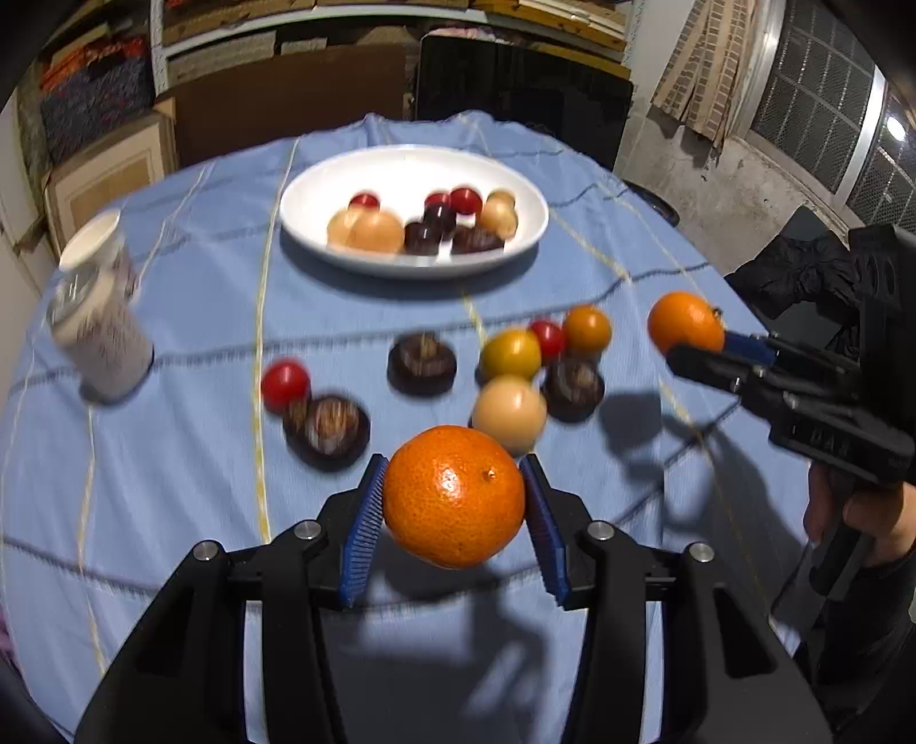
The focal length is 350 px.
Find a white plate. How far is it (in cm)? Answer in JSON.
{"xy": [402, 174], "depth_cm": 36.9}
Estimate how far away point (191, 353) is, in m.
0.21
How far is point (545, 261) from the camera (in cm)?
31.5
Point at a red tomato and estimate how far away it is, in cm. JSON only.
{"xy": [284, 383], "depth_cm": 18.1}
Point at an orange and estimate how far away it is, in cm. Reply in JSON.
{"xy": [453, 491], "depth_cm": 9.4}
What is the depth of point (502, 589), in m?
0.16
